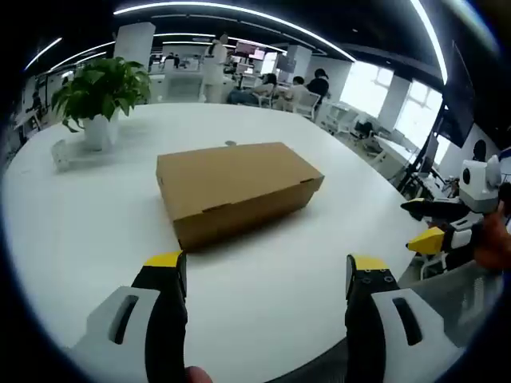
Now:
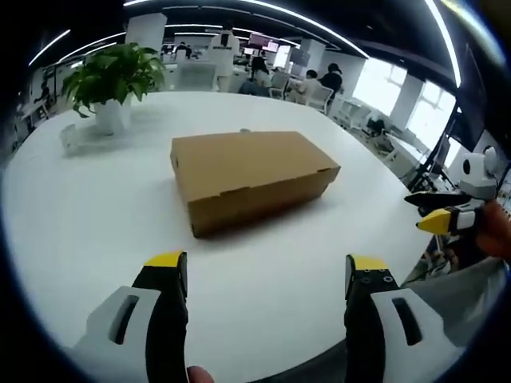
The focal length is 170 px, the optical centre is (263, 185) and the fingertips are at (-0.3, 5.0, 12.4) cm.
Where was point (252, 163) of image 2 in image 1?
[235, 178]
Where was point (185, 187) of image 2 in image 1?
[171, 204]
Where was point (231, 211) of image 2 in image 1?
[211, 228]
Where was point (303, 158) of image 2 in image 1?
[287, 169]
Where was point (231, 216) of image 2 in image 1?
[212, 232]
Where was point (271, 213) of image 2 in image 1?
[255, 226]
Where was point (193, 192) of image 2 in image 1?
[179, 208]
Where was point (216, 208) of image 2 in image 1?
[199, 225]
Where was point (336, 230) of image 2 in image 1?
[322, 239]
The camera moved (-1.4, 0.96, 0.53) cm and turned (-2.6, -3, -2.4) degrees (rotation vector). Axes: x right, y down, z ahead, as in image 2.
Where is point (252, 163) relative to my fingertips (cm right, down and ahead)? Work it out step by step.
In image 1: (235, 178)
Lens distortion: small
Corrected for the turn = (235, 178) rotated by (2.6, 3, 2.4) degrees = (244, 169)
Parallax in x = 244 - 252 = -8 px, too small to triangulate
Depth by eye ~ 26.0 cm
Right of the camera = (x - centre x) * depth / focal length = (252 - 263) * 26.0 / 170 = -1.7 cm
Down from the camera = (y - centre y) * depth / focal length = (163 - 185) * 26.0 / 170 = -3.4 cm
Offset = (right, down, depth) - fingertips = (-1.7, -3.4, 26.0) - (-0.3, 5.0, 12.4) = (-1.4, -8.4, 13.6) cm
Between the fingers? no
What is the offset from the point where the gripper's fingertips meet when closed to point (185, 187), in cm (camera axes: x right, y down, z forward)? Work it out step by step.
In image 1: (171, 204)
Lens distortion: too large to triangulate
Depth by eye ~ 19.3 cm
Right of the camera ~ -9.5 cm
Down from the camera ~ 0.2 cm
Offset = (right, down, depth) - fingertips = (-9.5, 0.2, 19.3) - (-0.3, 5.0, 12.4) = (-9.2, -4.8, 6.9) cm
Between the fingers? no
